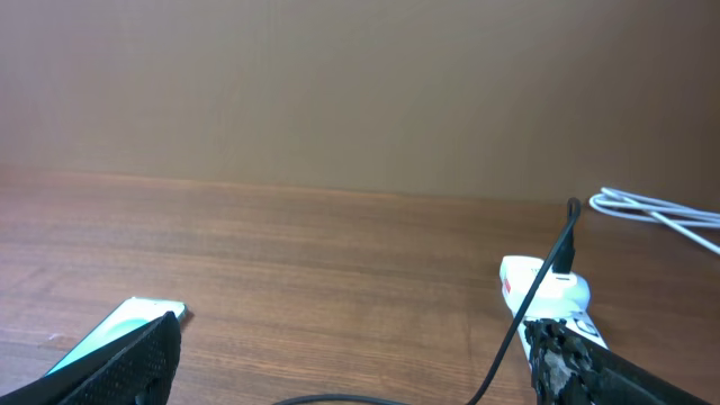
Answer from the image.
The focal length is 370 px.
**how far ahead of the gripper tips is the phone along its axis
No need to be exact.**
0.20 meters

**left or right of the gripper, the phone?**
left

